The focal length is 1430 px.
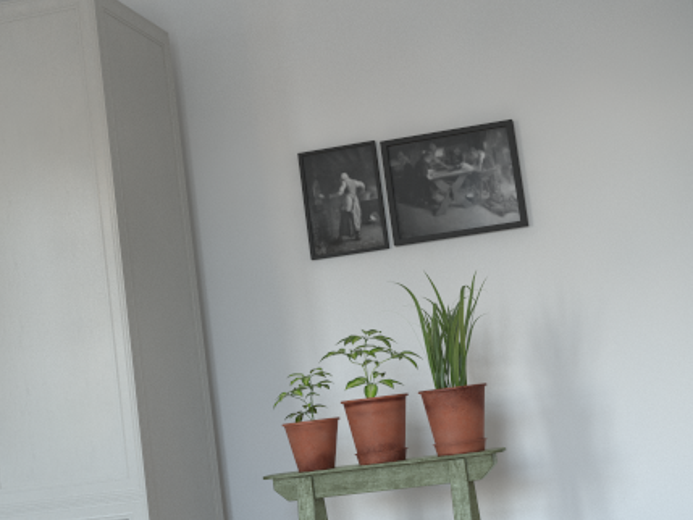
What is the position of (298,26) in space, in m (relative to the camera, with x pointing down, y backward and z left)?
(-0.75, -4.57, 0.16)

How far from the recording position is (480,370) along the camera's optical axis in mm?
4364

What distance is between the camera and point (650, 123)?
4.30 metres

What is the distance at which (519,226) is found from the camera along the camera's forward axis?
4343 mm

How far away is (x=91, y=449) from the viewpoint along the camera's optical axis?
3843mm

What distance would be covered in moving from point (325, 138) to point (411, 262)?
0.48 metres

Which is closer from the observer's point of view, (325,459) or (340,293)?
(325,459)

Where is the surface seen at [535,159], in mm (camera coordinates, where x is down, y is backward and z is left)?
(-309, -4370, -575)

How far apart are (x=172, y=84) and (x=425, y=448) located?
4.52 ft

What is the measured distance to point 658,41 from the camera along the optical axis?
14.1 ft

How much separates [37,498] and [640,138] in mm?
2032

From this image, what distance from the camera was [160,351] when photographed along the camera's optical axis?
4.06 m

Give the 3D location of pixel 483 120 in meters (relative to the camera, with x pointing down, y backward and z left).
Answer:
(-0.43, -4.41, -0.42)

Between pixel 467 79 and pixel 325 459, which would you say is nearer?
pixel 325 459

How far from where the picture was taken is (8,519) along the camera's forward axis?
12.7 ft

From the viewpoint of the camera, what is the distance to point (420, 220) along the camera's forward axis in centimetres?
442

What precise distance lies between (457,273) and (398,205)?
0.92ft

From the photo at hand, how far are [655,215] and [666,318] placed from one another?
308mm

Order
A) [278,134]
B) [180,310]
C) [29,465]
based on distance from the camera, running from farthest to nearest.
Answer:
1. [278,134]
2. [180,310]
3. [29,465]

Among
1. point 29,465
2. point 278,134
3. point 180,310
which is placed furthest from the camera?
point 278,134

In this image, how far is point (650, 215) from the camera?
428 cm

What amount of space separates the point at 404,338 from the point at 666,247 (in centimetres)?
83

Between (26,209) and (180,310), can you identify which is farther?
(180,310)
